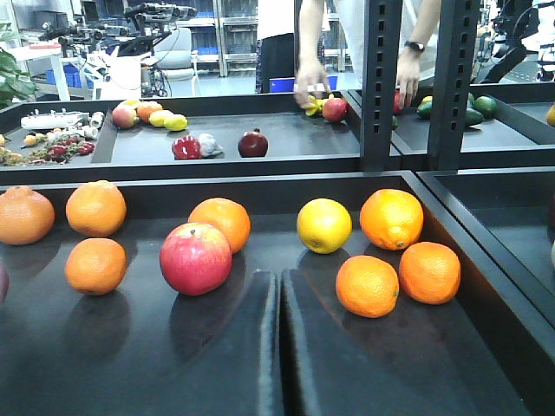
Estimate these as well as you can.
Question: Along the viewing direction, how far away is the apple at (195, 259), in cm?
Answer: roughly 53.8 cm

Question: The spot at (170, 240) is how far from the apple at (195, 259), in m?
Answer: roughly 0.049 m

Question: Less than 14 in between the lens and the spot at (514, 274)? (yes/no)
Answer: no

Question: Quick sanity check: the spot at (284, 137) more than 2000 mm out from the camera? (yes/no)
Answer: no

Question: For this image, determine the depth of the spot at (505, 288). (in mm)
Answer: roughly 462 mm

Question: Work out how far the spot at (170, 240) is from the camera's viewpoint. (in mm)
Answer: roughly 563 mm

